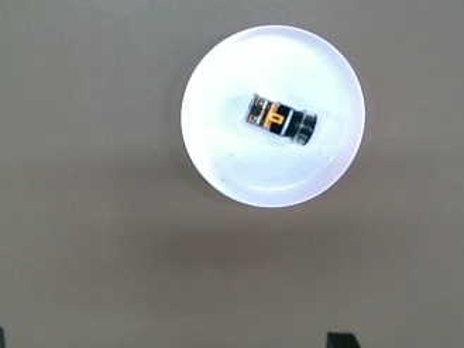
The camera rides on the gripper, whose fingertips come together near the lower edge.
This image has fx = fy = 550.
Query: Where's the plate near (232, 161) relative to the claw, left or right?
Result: Right.
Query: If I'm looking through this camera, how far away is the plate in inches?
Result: 22 inches.
